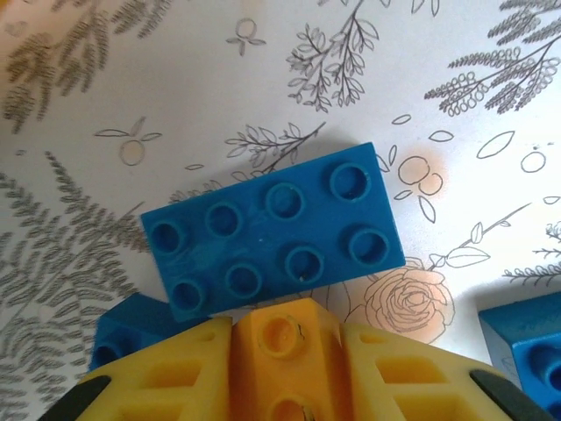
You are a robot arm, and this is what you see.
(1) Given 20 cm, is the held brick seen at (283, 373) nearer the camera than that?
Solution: Yes.
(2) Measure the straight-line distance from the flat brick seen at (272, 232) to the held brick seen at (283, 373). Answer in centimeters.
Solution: 3.2 cm.
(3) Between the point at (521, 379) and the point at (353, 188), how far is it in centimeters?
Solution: 6.4 cm.
